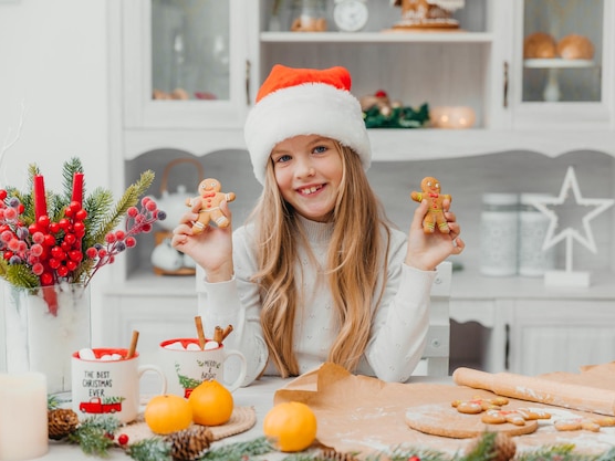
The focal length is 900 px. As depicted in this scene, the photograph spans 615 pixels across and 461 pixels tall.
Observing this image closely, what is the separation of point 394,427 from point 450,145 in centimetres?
188

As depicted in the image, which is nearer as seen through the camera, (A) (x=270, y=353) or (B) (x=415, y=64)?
(A) (x=270, y=353)

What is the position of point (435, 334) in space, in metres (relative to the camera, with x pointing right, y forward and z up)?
(0.28, 1.94, -0.22)

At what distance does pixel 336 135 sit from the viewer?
1.85m

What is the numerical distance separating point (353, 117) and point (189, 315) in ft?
3.97

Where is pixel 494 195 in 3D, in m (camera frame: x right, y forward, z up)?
(0.66, 3.15, 0.12)

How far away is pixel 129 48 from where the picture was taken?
116 inches

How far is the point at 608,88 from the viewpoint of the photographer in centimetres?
296

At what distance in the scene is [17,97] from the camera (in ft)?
10.8

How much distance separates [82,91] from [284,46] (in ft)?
2.46

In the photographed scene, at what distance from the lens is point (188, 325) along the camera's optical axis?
2.91 metres

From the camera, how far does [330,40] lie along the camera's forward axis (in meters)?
2.96

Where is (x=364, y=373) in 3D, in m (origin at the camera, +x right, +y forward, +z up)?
(0.12, 1.82, -0.29)

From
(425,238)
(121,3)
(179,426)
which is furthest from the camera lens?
(121,3)

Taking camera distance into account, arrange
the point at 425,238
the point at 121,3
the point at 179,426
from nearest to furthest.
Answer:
1. the point at 179,426
2. the point at 425,238
3. the point at 121,3

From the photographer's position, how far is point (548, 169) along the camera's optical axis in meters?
3.33

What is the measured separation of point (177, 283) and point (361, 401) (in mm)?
1739

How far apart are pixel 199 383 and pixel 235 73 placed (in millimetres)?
1816

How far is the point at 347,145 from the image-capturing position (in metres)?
1.89

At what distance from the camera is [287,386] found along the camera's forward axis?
1.38 metres

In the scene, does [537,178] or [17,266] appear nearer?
[17,266]

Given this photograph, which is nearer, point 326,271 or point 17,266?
point 17,266

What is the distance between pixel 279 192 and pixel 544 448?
0.90 meters
